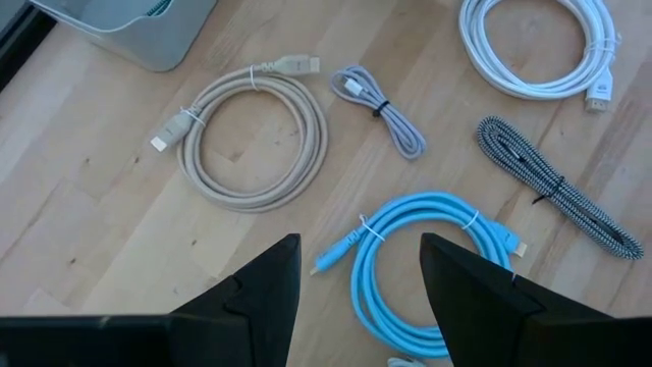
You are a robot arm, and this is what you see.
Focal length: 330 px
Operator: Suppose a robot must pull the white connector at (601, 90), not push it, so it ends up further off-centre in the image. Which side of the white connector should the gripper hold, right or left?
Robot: Right
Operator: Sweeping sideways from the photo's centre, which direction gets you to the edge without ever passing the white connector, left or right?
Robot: Left
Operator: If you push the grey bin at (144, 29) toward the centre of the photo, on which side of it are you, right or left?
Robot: Left
